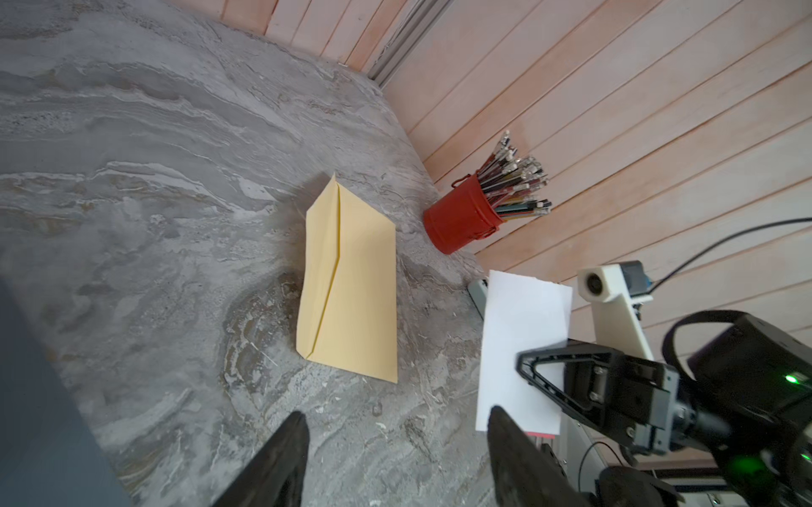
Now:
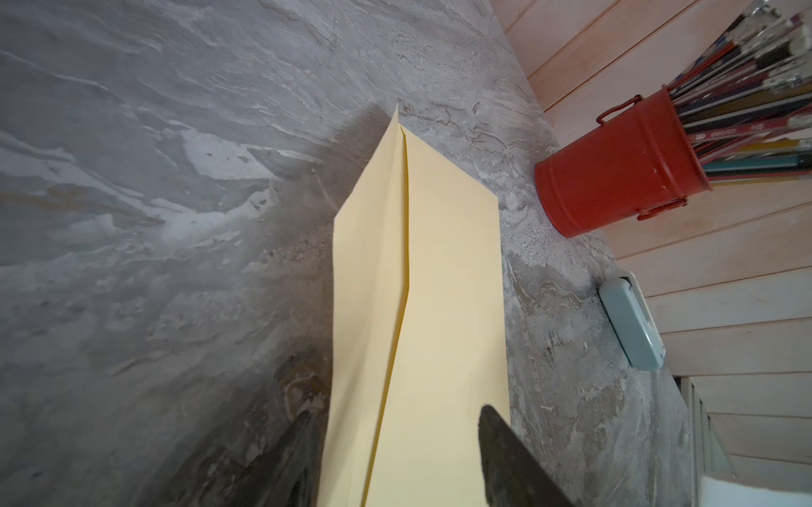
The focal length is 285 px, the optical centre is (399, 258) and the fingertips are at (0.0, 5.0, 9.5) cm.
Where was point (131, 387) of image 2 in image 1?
[226, 267]
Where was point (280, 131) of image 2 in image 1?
[277, 181]
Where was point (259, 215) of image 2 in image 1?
[269, 215]
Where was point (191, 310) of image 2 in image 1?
[245, 246]
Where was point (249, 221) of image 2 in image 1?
[265, 216]
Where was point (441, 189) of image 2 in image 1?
[359, 214]
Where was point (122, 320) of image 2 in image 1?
[221, 243]
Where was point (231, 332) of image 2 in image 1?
[260, 257]
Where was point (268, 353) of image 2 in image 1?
[274, 269]
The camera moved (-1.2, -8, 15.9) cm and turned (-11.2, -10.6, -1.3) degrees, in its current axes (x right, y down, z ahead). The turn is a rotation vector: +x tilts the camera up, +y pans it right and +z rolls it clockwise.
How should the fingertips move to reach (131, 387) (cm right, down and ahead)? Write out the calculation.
Match in image 1: (226, 267)
Lens distortion: small
With the camera's turn undone = (226, 267) rotated by (11.2, 10.6, 1.3) degrees = (290, 209)
Shift in y = 209 - 387 = -178 px
Pixels from centre = 209 - 258 = -49 px
Depth = (focal length * move down - pixels from centre * move ahead) / shift = (285 * (-8) - (-49) * 15.9) / (-178) = (-2280 - (-779.1)) / (-178) = -1500.9 / (-178) = 8.4 cm
Right of the camera: about -7.9 cm
Down from the camera: about 3.6 cm
From the fingertips = (right, down, depth) - fingertips = (-7.9, 3.6, 8.4) - (0.0, 5.0, 9.5) = (-7.9, -1.4, -1.1) cm
Between the fingers? no
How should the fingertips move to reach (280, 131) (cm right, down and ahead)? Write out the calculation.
Match in image 1: (277, 181)
Lens distortion: small
With the camera's turn undone = (277, 181) rotated by (11.2, 10.6, 1.3) degrees = (331, 122)
Shift in x = 331 - 280 = 51 px
Pixels from centre = 331 - 399 = -68 px
Depth = (focal length * move right - pixels from centre * move ahead) / shift = (285 * (-1.2) - (-68) * 15.9) / 51 = (-342 - (-1081.2)) / 51 = 739.2 / 51 = 14.5 cm
Right of the camera: about -6.0 cm
Down from the camera: about -6.1 cm
From the fingertips = (right, down, depth) - fingertips = (-6.0, -6.1, 14.5) - (0.0, 5.0, 9.5) = (-6.0, -11.1, 5.0) cm
Between the fingers? no
